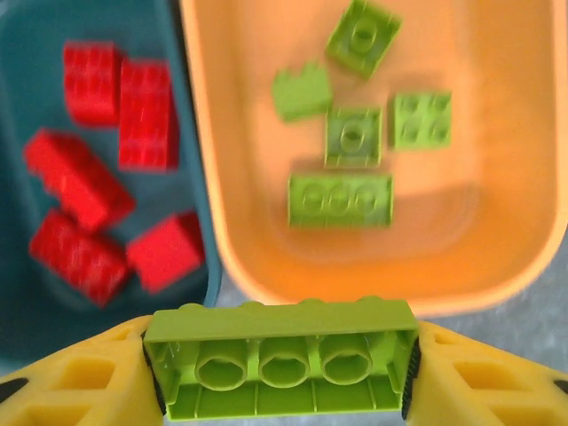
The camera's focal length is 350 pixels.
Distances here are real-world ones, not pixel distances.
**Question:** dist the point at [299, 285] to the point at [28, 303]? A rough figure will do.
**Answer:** It comes to 19 centimetres.

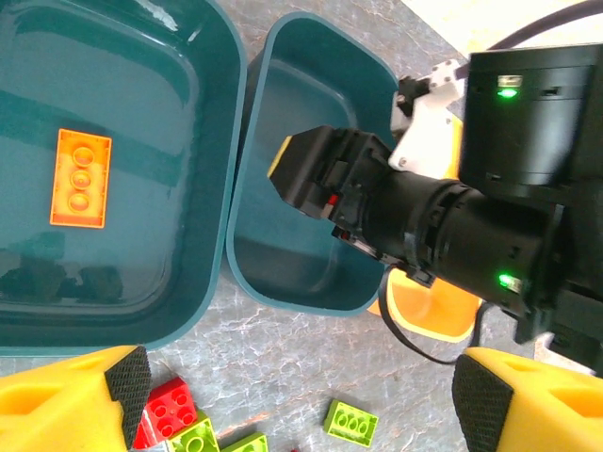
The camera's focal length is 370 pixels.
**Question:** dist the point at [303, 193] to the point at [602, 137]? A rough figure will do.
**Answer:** It comes to 15 centimetres.

